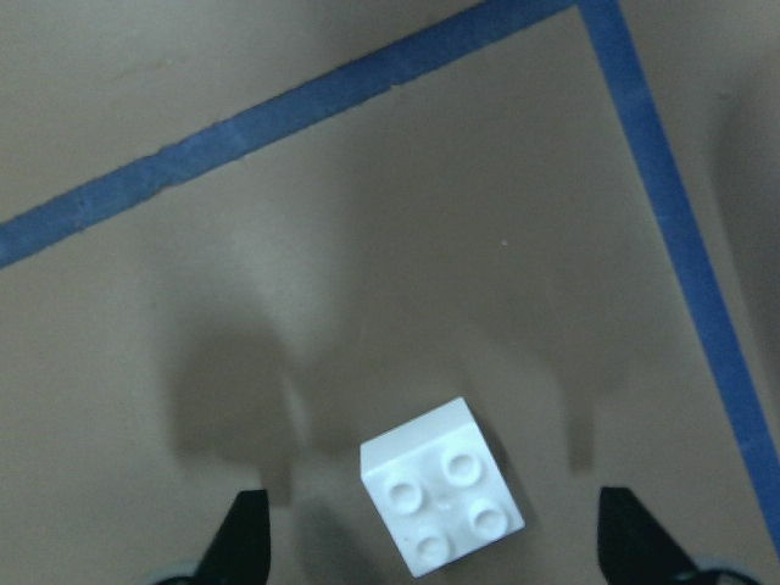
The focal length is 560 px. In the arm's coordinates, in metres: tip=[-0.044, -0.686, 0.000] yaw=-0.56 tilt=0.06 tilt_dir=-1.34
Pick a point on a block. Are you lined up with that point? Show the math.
Block: pixel (432, 478)
Spot straight below the gripper: (436, 497)
Error right in the image ≈ -0.003 m
Error up in the image ≈ 0.012 m
Image right, in the arm's axes = (cos(yaw), sin(yaw)) = (cos(-0.56), sin(-0.56)) = (0.847, -0.531)
Image up, in the arm's axes = (-sin(yaw), cos(yaw)) = (0.531, 0.847)
Move = error right * image right + error up * image up = -0.003 * (0.847, -0.531) + 0.012 * (0.531, 0.847) = (0.004, 0.012) m
Goal = tip + move = (-0.044, -0.686) + (0.004, 0.012) = (-0.040, -0.674) m
Distance to move = sqrt(0.004^2 + 0.012^2) = 0.013 m
Lined up (within 0.02 m)? 0.013 < 0.02, so yes
